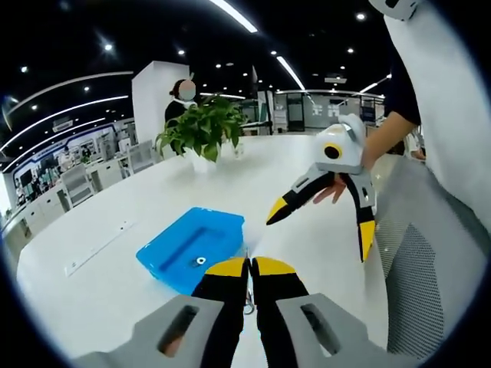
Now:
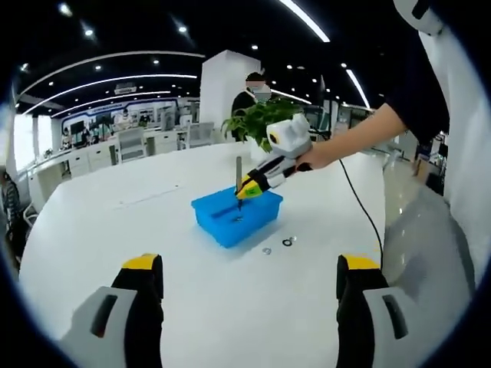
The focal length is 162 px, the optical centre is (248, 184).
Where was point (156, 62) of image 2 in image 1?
[86, 89]
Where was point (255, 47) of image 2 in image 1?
[182, 52]
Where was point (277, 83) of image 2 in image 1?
[207, 85]
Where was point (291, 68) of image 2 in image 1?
[220, 67]
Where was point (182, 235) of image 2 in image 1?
[143, 297]
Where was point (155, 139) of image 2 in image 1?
[98, 173]
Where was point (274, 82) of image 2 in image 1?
[205, 85]
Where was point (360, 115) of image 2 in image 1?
[295, 99]
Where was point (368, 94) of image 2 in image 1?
[302, 77]
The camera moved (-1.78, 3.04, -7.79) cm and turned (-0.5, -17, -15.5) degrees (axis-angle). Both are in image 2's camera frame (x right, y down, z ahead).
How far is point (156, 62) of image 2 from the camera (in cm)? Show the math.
Same point in image 1: (86, 89)
Lens distortion: too large to triangulate
Depth by eye ≈ 282.3 cm
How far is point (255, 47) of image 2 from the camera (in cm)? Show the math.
Same point in image 1: (182, 52)
Lens distortion: too large to triangulate
Depth by eye ≈ 263.8 cm
